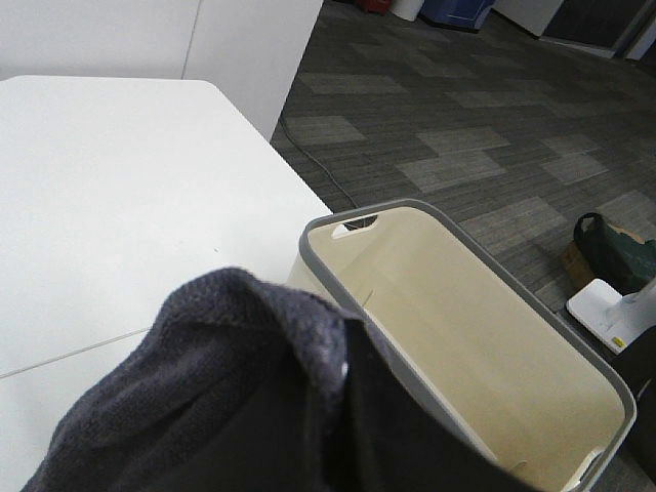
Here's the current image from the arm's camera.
Determine whether the spot at (77, 70) is positioned at a distance of less than 500 millimeters from the camera. Format: JSON
Answer:
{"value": false}
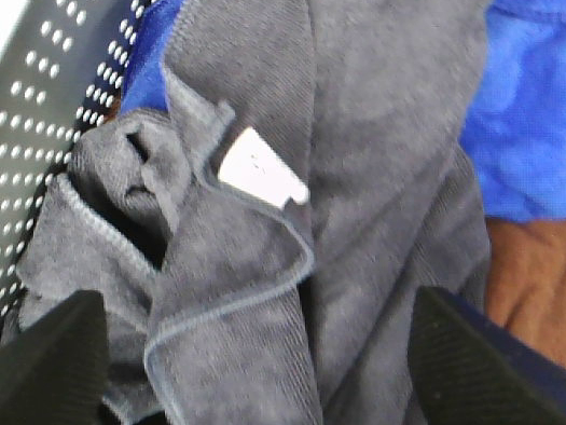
Determine whether the spot at (394, 252) is positioned at a distance of less than 100 millimeters from the camera. Format: JSON
Answer:
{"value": false}
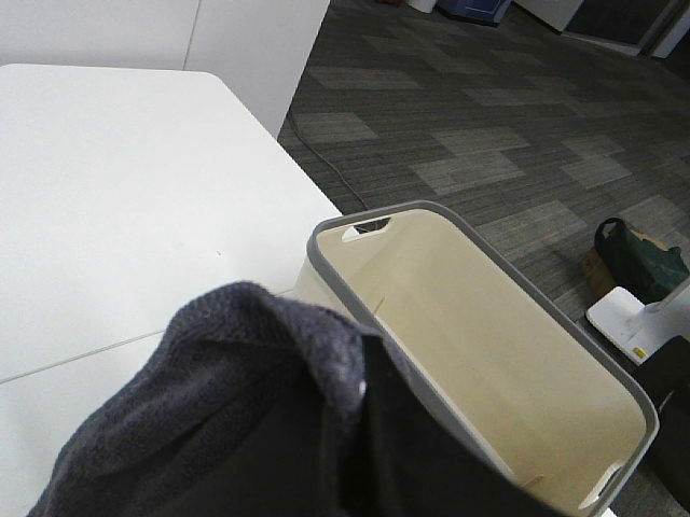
Determine whether the spot at (609, 250) is positioned at a distance of less than 5400 millimeters from the camera. Format: JSON
Answer:
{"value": true}
